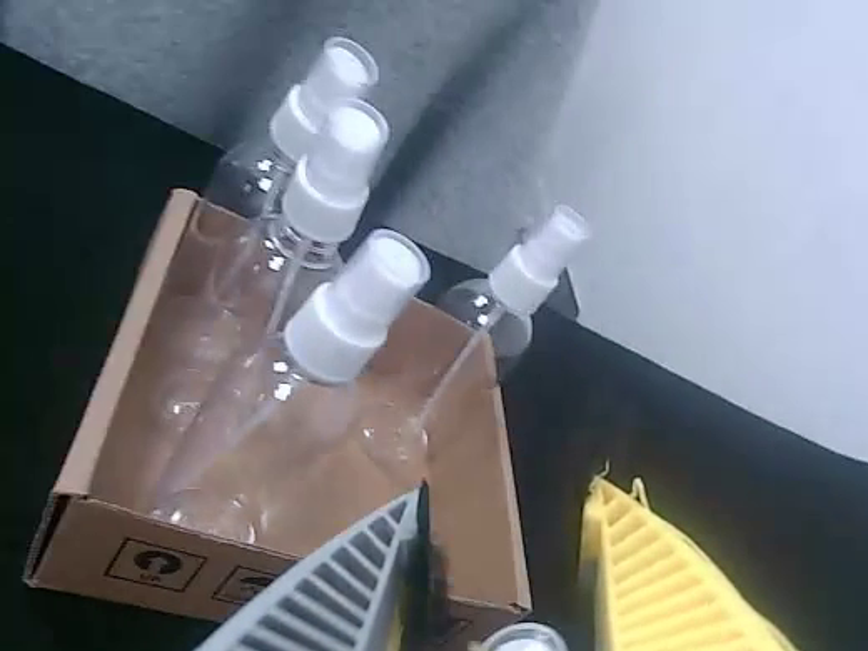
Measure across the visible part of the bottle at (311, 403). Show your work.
Actual size ≈ 3.8 cm
Edge pixels: (253, 353), (346, 433)
Apparent size = √((346 − 253)² + (433 − 353)²) = 123 px
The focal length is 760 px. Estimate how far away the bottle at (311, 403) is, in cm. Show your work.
Distance from the camera = focal length × actual size ÷ apparent size = 760 × 3.8 ÷ 123 = 23.5 cm
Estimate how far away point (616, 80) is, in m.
1.398
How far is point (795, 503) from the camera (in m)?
0.588
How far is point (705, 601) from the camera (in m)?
0.098
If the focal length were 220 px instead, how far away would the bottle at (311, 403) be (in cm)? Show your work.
Distance from the camera = focal length × actual size ÷ apparent size = 220 × 3.8 ÷ 123 = 6.8 cm
